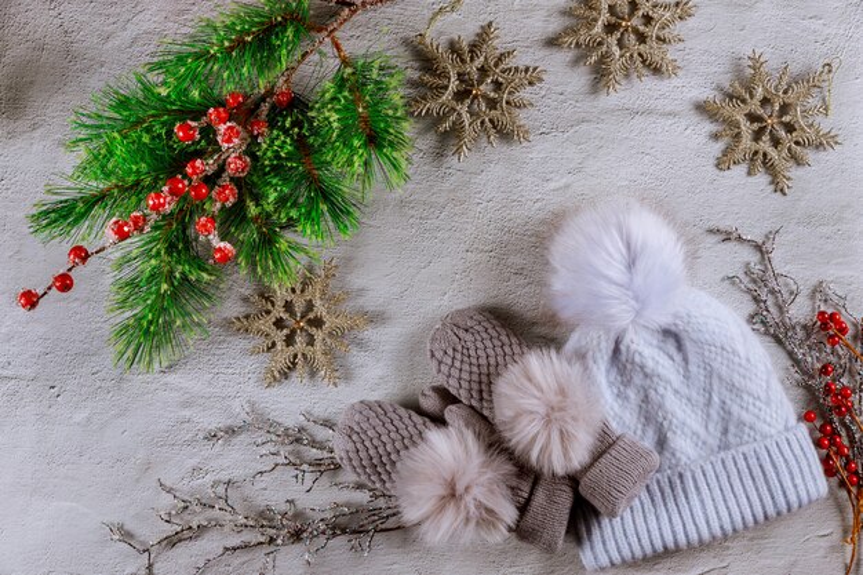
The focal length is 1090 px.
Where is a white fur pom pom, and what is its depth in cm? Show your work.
Position in the image: (616, 268)
Edge pixels: (550, 280), (683, 255)
Apparent size = sqrt((683 - 550)^2 + (280 - 255)^2) = 135 px
Real size: about 10.8 cm
Depth = focal length * real size / apparent size = 1090 * 10.8 / 135 = 87.2 cm
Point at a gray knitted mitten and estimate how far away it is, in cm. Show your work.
Position in the image: (539, 408)
Edge pixels: (440, 326), (638, 491)
Apparent size = sqrt((638 - 440)^2 + (491 - 326)^2) = 258 px
Real size: about 20.7 cm
Depth = focal length * real size / apparent size = 1090 * 20.7 / 258 = 87.5 cm
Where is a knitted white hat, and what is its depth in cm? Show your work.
Position in the image: (674, 392)
Edge pixels: (594, 210), (735, 530)
Apparent size = sqrt((735 - 594)^2 + (530 - 210)^2) = 350 px
Real size: about 28.8 cm
Depth = focal length * real size / apparent size = 1090 * 28.8 / 350 = 89.7 cm
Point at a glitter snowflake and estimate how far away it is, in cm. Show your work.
Position in the image: (772, 122)
Edge pixels: (717, 166), (831, 72)
Apparent size = sqrt((831 - 717)^2 + (166 - 72)^2) = 148 px
Real size: about 12.6 cm
Depth = focal length * real size / apparent size = 1090 * 12.6 / 148 = 92.8 cm
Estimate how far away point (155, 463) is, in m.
0.945
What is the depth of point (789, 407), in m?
0.907
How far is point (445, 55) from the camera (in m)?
0.913
